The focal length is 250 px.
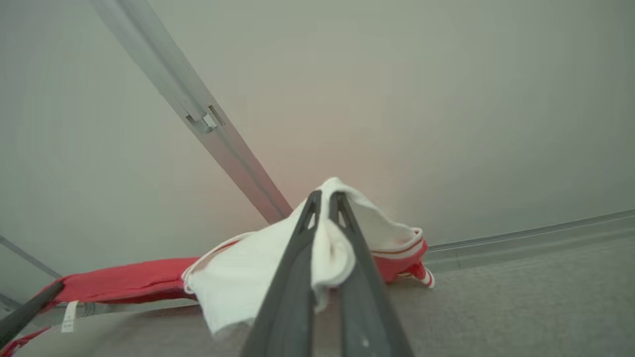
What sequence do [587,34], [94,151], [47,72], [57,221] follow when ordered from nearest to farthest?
[587,34], [47,72], [94,151], [57,221]

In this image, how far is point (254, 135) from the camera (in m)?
0.398

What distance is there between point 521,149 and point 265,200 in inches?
16.54

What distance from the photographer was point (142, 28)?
0.325 metres

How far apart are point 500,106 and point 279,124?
0.988 feet

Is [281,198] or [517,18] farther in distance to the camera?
[281,198]

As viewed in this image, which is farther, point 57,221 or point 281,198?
point 57,221

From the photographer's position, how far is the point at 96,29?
1.086 feet

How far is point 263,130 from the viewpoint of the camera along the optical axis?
15.34 inches

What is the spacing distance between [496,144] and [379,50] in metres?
0.209

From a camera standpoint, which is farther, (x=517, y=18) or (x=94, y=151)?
(x=94, y=151)

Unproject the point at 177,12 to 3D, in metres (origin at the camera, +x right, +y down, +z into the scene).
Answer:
(-0.180, -0.214, 0.309)

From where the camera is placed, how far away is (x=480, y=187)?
0.381m

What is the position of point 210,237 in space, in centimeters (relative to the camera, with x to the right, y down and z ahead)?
(-25.0, 14.1, 57.5)

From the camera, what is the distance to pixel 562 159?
33.3 centimetres

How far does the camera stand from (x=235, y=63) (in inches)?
13.22

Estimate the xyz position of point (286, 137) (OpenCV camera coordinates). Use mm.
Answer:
(-48, -64, 390)

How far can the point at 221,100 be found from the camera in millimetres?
373

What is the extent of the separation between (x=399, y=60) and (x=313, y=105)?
12.5 cm

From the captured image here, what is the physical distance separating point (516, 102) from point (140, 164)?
626mm

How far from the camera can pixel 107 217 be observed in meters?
0.595

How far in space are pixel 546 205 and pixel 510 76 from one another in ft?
0.762

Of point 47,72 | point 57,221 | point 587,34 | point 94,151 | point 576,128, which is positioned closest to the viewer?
point 587,34
